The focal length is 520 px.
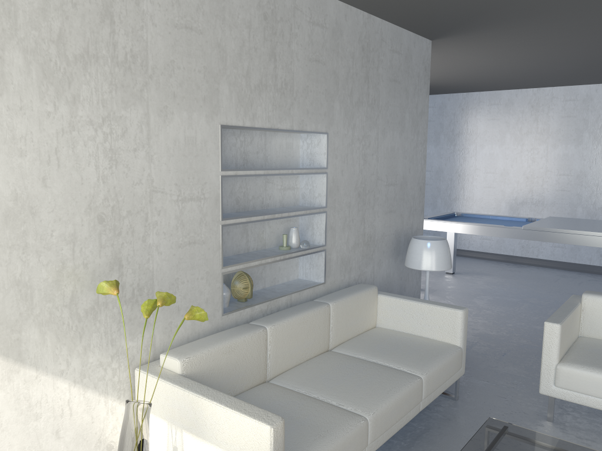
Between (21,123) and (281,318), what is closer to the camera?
(21,123)

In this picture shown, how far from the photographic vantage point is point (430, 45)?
14.3 ft

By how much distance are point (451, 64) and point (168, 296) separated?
449 cm

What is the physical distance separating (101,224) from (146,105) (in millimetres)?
549

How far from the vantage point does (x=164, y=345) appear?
96.2 inches

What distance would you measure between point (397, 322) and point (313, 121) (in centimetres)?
144

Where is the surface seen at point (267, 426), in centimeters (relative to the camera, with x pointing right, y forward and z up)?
(-12, 181, -70)

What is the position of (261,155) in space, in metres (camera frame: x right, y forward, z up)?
(-0.24, 3.17, 0.43)

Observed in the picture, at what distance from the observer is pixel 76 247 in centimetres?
205

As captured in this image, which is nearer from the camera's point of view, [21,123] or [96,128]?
[21,123]

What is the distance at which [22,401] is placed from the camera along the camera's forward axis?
1941 mm

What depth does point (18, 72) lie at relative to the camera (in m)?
1.83

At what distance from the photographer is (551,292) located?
5.99 meters

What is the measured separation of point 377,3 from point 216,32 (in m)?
1.31

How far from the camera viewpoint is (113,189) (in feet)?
7.09

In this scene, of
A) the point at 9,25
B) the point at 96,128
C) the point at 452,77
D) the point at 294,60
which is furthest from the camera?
the point at 452,77

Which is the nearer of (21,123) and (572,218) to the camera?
(21,123)

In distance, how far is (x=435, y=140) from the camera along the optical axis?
821 cm

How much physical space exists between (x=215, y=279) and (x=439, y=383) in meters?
1.40

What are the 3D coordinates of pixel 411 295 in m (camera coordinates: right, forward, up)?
(0.96, 4.53, -0.61)

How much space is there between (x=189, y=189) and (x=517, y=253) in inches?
249

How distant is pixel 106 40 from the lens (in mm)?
2075

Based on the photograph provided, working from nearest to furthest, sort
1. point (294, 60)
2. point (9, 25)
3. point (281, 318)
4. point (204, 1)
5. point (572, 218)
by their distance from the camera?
point (9, 25) → point (204, 1) → point (281, 318) → point (294, 60) → point (572, 218)
